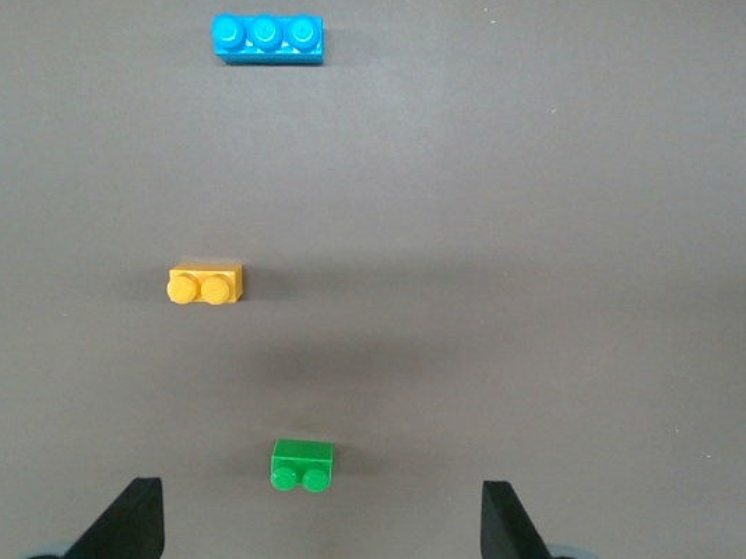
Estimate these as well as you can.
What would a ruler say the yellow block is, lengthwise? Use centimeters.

close to 6.7cm

